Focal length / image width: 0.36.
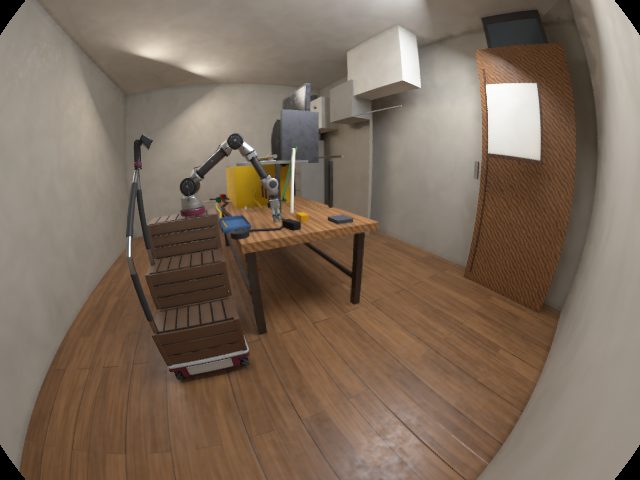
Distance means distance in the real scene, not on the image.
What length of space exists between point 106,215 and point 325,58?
428.5cm

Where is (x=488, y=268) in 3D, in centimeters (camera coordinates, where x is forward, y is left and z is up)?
(193.8, -176.7, -29.9)

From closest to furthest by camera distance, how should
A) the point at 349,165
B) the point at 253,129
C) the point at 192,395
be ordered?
the point at 192,395
the point at 349,165
the point at 253,129

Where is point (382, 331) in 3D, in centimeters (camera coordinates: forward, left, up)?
(154.5, -45.8, -67.0)

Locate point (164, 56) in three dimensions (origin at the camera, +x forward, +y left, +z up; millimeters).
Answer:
(1984, 2238, 2641)

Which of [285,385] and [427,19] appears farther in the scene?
[427,19]

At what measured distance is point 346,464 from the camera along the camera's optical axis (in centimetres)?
65.2

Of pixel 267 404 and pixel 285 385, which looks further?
pixel 285 385

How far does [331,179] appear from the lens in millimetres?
2089

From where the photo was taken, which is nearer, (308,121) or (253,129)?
(308,121)

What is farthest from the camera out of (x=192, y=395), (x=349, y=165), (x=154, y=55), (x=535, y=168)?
(x=349, y=165)

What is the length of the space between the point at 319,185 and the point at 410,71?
8.974ft

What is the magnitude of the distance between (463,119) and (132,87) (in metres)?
5.380

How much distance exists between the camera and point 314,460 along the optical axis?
677 millimetres

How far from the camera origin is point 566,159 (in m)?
1.015

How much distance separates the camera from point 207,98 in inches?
142.97

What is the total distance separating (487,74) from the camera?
1.421 m

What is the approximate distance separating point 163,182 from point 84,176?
6.738ft

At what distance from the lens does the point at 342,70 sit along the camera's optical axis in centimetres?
344.6

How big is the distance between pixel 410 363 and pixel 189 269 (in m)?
1.445

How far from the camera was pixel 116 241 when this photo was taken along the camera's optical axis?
2723mm

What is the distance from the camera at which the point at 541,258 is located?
1388 mm

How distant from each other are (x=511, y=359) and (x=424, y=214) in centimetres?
224.9
